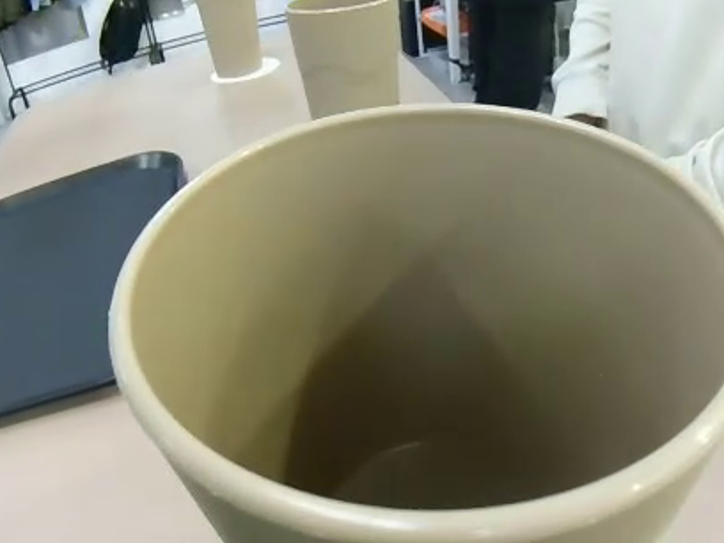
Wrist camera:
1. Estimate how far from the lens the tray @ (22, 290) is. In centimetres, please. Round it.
49 cm
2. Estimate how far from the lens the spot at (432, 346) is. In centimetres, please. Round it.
14 cm
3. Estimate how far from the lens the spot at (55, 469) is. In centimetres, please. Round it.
33 cm
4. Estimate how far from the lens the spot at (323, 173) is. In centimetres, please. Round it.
11 cm
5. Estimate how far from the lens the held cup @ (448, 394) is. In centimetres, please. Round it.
14 cm
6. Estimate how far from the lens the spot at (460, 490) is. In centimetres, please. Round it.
15 cm
